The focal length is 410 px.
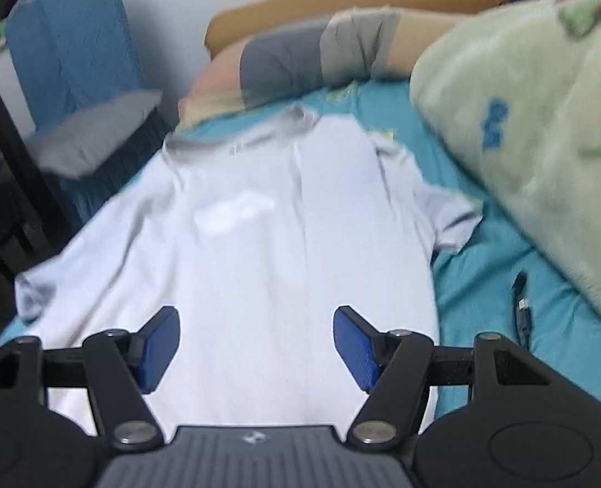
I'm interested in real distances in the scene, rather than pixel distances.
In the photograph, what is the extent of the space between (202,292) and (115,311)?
0.088 metres

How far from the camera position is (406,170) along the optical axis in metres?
0.437

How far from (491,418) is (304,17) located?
3.395ft

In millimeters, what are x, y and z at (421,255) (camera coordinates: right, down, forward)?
(95, 9, 315)

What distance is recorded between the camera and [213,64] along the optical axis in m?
0.803

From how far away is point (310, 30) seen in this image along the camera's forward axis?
733 mm

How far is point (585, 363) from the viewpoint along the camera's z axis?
233 mm

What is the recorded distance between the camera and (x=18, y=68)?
125.7 cm

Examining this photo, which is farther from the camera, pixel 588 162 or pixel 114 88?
pixel 114 88

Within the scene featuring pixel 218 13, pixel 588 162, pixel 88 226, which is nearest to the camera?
pixel 588 162

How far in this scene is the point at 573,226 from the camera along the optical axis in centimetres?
26.2

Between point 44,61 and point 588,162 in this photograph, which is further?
point 44,61

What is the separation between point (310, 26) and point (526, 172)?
1.961ft

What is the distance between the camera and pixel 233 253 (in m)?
0.384

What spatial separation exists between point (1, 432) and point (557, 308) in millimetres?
342

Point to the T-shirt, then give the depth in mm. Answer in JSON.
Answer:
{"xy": [260, 272], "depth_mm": 355}

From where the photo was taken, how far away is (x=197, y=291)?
13.82 inches

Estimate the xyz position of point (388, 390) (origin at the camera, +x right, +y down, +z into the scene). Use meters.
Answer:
(0.017, 0.028, 0.074)
